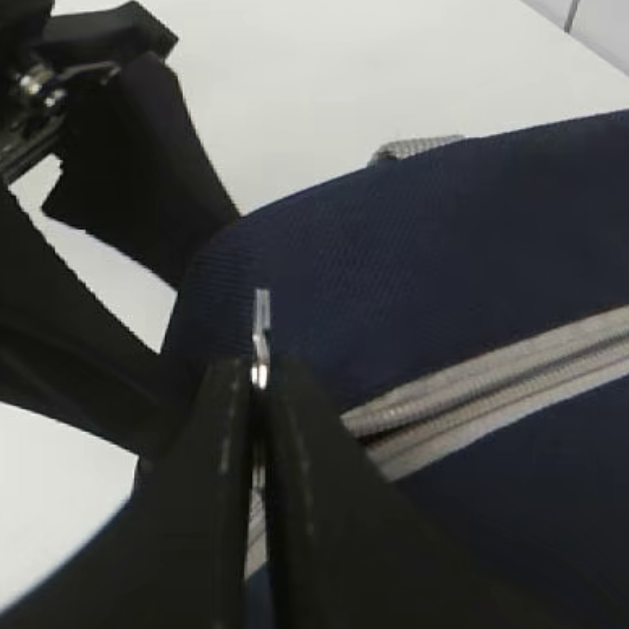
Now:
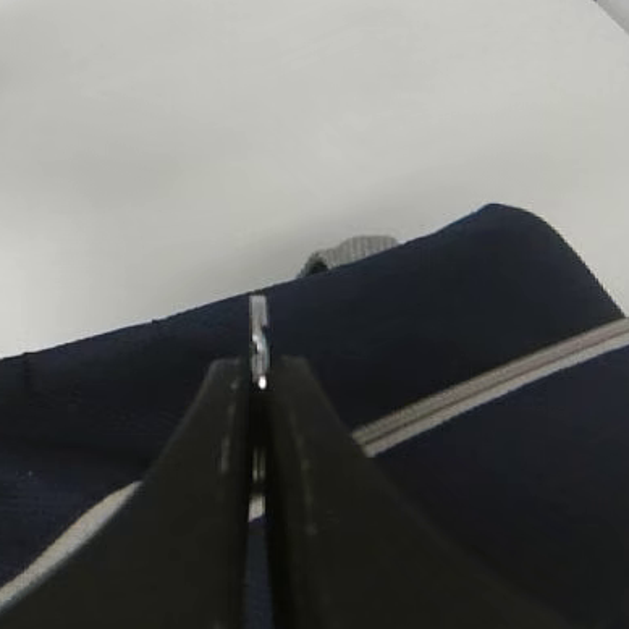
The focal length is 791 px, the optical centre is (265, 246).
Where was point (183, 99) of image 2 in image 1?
[214, 145]
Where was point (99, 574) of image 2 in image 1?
on the gripper
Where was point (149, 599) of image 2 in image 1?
on the gripper
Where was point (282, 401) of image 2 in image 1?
on the gripper
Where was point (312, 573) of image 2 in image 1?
on the gripper
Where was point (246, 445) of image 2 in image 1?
on the gripper
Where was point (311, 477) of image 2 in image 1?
on the gripper
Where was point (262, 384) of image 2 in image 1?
on the gripper
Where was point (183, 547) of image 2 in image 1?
on the gripper
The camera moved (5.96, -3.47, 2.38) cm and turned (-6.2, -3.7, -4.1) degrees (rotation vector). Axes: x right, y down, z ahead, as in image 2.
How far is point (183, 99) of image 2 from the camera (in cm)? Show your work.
Match in image 1: (214, 145)
Lens distortion: small
With the camera's turn undone = (214, 145) rotated by (6.2, 3.7, 4.1) degrees = (275, 55)
Shift in x = 275 - 183 = 92 px
Pixels from centre = 275 - 265 = 10 px
Depth = (focal length * move right - pixels from centre * move ahead) / shift = (791 * 5.96 - 10 * 2.38) / 92 = (4714.36 - 23.8) / 92 = 4690.56 / 92 = 51.0 cm
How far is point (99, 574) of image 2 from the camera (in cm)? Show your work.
Match in image 1: it moves with the camera, so can't triangulate
Depth by eye ≈ 6.7 cm
